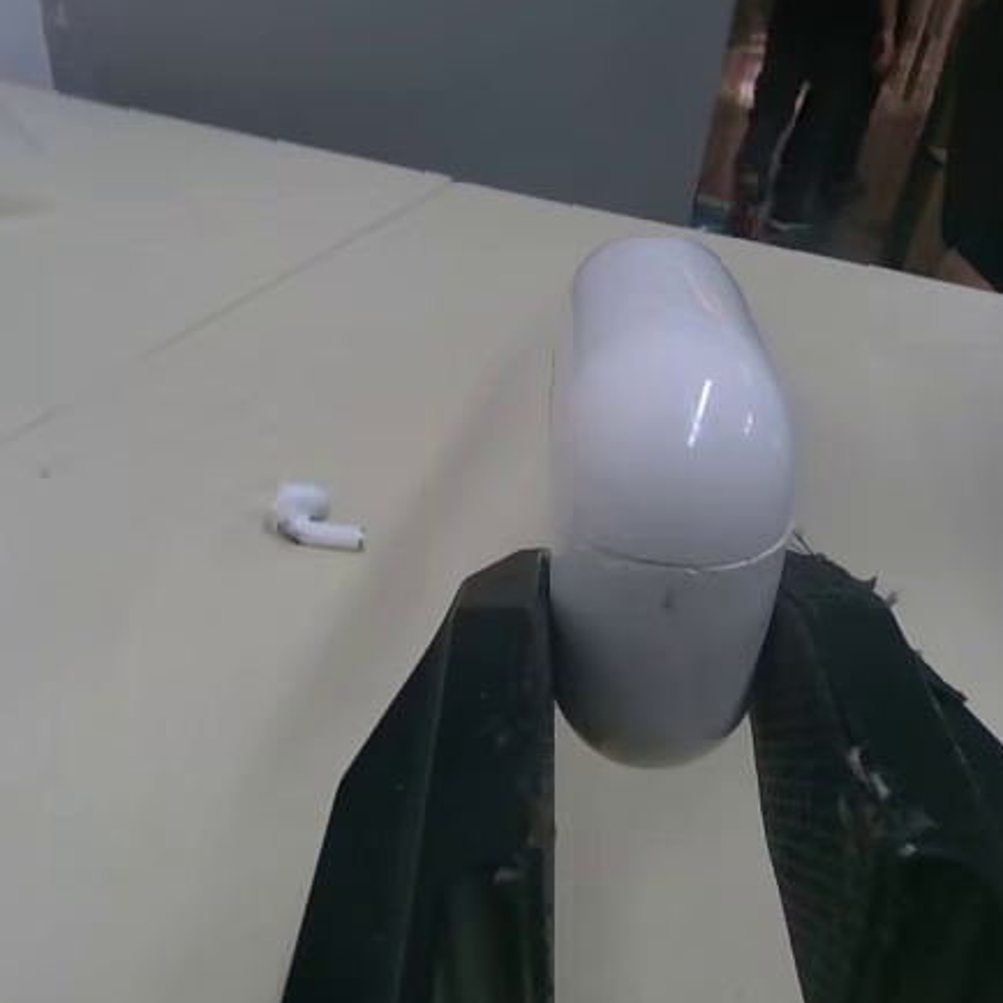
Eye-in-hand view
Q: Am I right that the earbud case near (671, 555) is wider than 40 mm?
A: No
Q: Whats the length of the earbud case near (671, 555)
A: ~51 mm
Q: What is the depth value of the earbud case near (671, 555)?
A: ~71 mm
